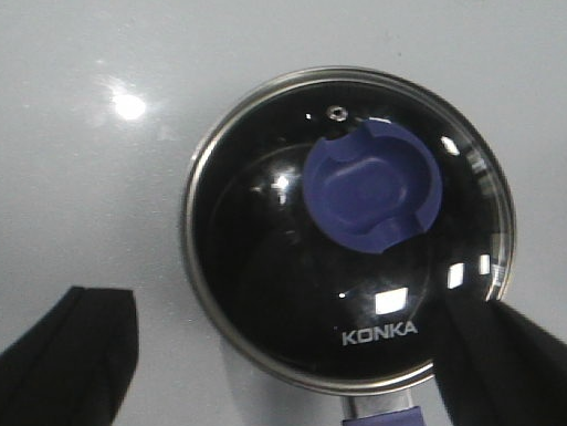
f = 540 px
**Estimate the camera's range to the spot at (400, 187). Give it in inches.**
9.4 inches.

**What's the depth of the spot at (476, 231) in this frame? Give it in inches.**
11.4 inches.

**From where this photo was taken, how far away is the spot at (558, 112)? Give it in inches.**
16.1 inches.

